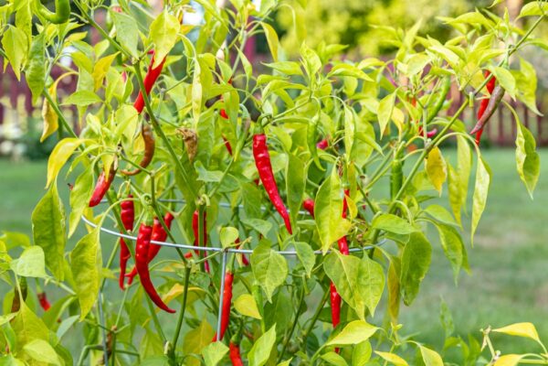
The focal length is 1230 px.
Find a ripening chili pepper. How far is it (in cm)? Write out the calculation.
Position in the image: (268, 177)
Edges: (255, 134), (289, 233)
Apparent span = √((289 − 255)² + (233 − 134)²) = 105 px
Physical span ≈ 10.9 cm
Distance from the camera = focal length × physical span / apparent span = 1230 × 10.9 / 105 = 127.7 cm
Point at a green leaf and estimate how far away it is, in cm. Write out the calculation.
Position in the image: (50, 231)
Edges: (51, 185), (57, 278)
Apparent span = √((57 − 51)² + (278 − 185)²) = 93 px
Physical span ≈ 9.1 cm
Distance from the camera = focal length × physical span / apparent span = 1230 × 9.1 / 93 = 120.4 cm
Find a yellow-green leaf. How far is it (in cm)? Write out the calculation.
Position in the image: (353, 334)
Edges: (327, 344), (375, 327)
Apparent span = √((375 − 327)² + (344 − 327)²) = 51 px
Physical span ≈ 5.0 cm
Distance from the camera = focal length × physical span / apparent span = 1230 × 5.0 / 51 = 120.6 cm
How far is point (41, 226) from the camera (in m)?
1.20
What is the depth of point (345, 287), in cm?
124.6
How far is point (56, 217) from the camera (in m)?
1.20
